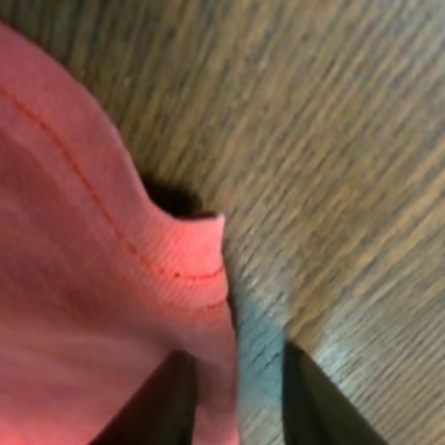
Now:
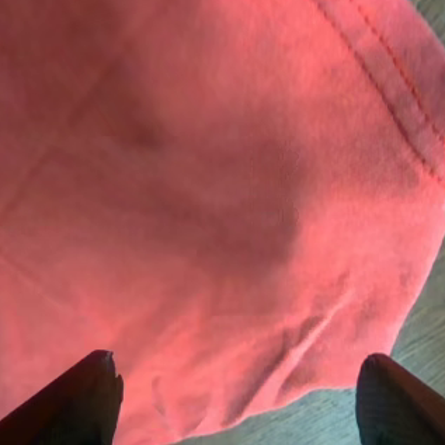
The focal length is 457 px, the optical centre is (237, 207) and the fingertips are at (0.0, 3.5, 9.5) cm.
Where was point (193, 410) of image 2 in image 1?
out of view
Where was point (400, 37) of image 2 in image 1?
[63, 120]
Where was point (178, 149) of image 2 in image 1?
out of view
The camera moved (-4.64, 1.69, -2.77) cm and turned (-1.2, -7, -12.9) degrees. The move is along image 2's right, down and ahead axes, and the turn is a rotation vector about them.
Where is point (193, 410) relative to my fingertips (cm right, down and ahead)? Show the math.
In image 1: out of view, so can't triangulate
Estimated depth ≈ 20.0 cm
Right of the camera = (x − centre x) × depth ÷ focal length = (193 − 237) × 20.0 ÷ 457 = -1.9 cm
Down from the camera = (y − centre y) × depth ÷ focal length = (410 − 207) × 20.0 ÷ 457 = 8.9 cm
From the fingertips = (right, down, depth) − fingertips = (-1.9, 8.9, 20.0) − (0.0, 3.5, 9.5) = (-1.9, 5.4, 10.5) cm
If I closed now, would that point be between the fingertips? no
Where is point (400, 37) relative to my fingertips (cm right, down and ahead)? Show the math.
In image 1: (63, 120)
Lens distortion: small
With the camera's turn undone = (63, 120) rotated by (1.2, 7, 12.9) degrees = (147, 84)
Shift in x = 147 − 400 = -253 px
Pixels from centre = 147 − 237 = -90 px
Depth = (focal length × move right − pixels from centre × move ahead) ÷ shift = (457 × (-4.64) − (-90) × (-2.77)) ÷ (-253) = (-2120.48 − 249.3) ÷ (-253) = -2369.78 ÷ (-253) = 9.4 cm
Right of the camera = (x − centre x) × depth ÷ focal length = (400 − 237) × 9.4 ÷ 457 = 3.4 cm
Down from the camera = (y − centre y) × depth ÷ focal length = (37 − 207) × 9.4 ÷ 457 = -3.5 cm
From the fingertips = (right, down, depth) − fingertips = (3.4, -3.5, 9.4) − (0.0, 3.5, 9.5) = (3.4, -7.0, -0.1) cm
If I closed now, would that point be between the fingertips? no
